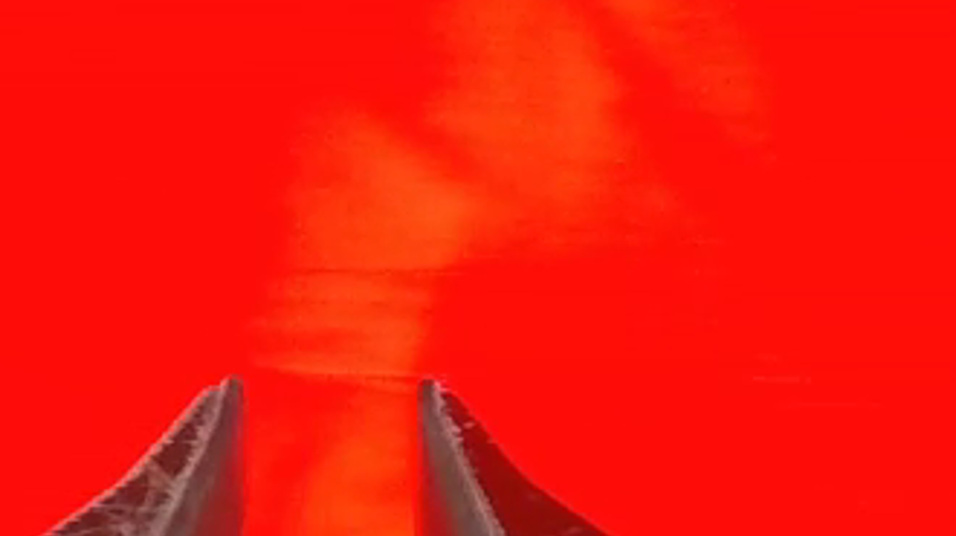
The separation between the fingertips and the red cloth at pixel (667,4) measures 116 millimetres.
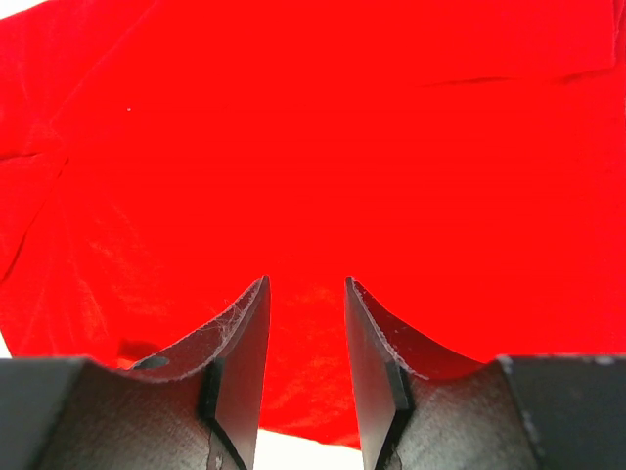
The separation between the fingertips and the red cloth at pixel (421,149) measures 111 millimetres.
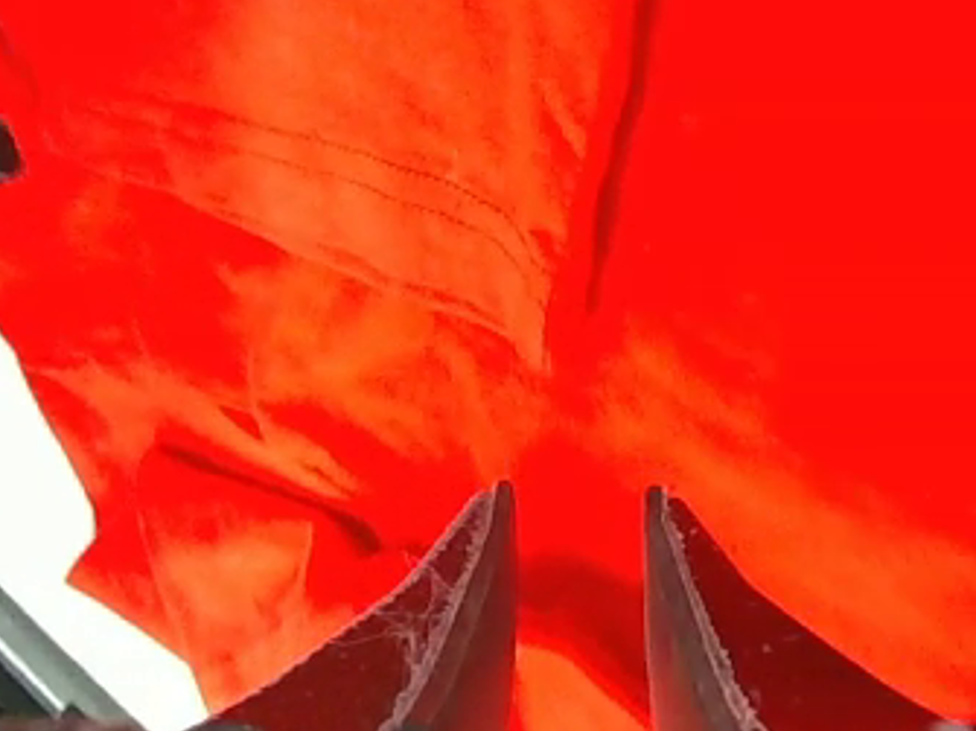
The separation between the fingertips and the red cloth at pixel (925,112) measures 70 millimetres.
